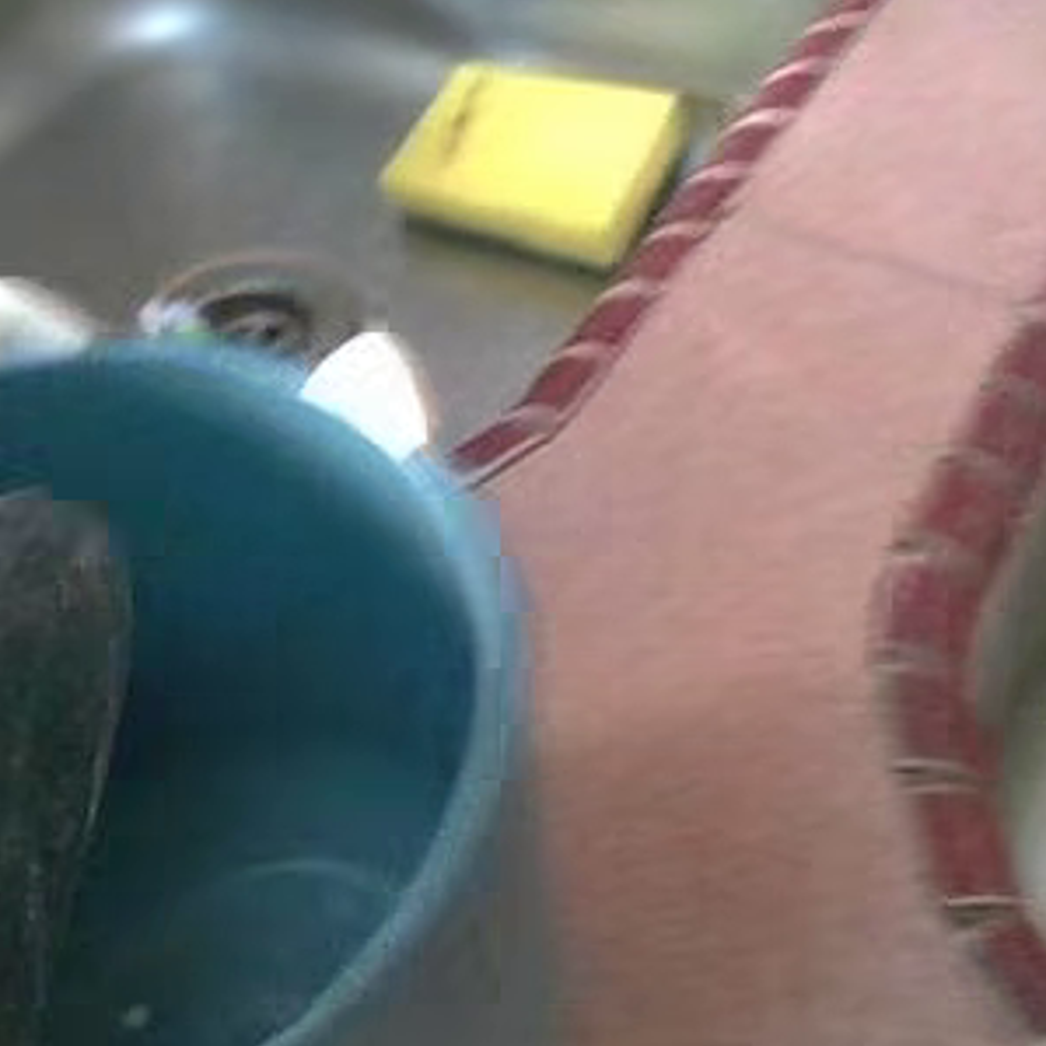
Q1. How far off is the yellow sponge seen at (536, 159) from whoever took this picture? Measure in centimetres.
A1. 51.5 cm

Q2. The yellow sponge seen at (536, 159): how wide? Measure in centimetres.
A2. 9.6 cm

